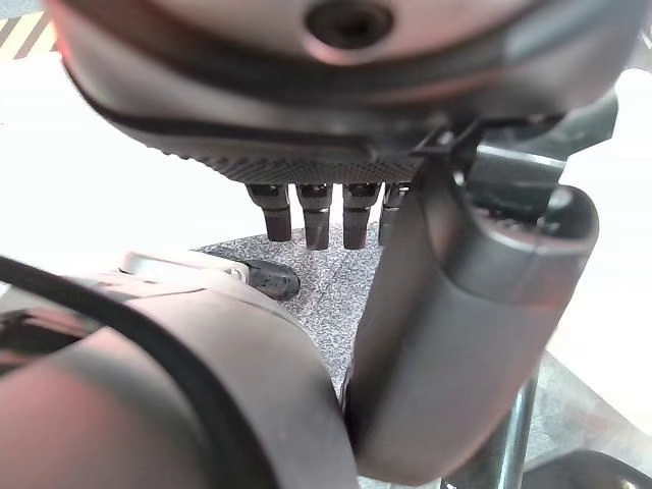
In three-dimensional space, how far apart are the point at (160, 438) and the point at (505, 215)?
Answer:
The distance from the point at (160, 438) to the point at (505, 215) is 8.0 cm.
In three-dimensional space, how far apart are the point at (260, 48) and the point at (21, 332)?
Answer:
The distance from the point at (260, 48) to the point at (21, 332) is 10.0 cm.
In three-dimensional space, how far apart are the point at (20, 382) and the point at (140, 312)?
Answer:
The distance from the point at (20, 382) to the point at (140, 312) is 2.6 cm.
